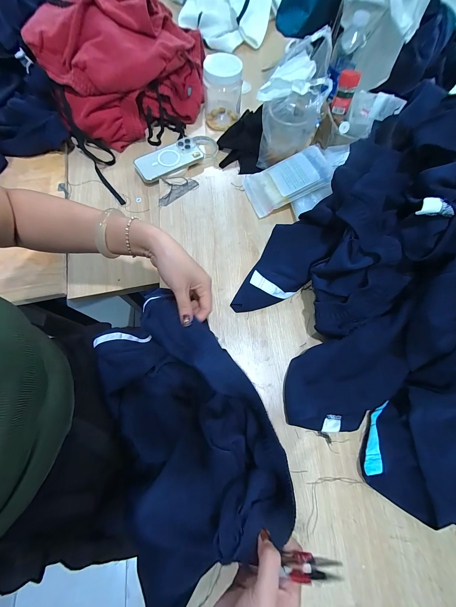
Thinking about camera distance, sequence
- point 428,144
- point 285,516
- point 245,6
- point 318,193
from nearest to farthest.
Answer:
point 285,516 → point 428,144 → point 318,193 → point 245,6

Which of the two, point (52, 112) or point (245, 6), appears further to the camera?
point (245, 6)

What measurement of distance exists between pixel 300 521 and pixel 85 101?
918 millimetres

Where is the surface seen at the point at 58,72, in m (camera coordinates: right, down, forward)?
(-0.383, -0.523, 0.524)

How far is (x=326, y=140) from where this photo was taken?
53.6cm

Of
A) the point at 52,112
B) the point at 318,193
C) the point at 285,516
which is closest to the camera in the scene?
the point at 285,516

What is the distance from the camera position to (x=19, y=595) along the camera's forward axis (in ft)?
1.026

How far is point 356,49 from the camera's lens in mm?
537

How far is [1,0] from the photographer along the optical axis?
564 mm

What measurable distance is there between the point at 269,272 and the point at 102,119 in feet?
1.802

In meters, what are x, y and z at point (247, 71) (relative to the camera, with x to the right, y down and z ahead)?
(0.067, -0.790, 0.789)

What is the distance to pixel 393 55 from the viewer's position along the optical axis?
543 millimetres

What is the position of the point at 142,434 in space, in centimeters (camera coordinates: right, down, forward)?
(-12.3, 18.9, 33.4)

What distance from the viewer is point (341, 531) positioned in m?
0.326

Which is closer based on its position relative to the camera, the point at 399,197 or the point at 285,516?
the point at 285,516

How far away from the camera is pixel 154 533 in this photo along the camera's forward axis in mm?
290

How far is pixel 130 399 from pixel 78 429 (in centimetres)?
7.1

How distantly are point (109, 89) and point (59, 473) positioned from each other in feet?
2.461

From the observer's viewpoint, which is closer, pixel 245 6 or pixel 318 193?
pixel 318 193

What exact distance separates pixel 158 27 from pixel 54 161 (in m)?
0.400

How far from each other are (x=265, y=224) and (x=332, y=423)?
0.392 meters

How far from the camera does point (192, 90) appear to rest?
23.84 inches

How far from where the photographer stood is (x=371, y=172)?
34.3cm
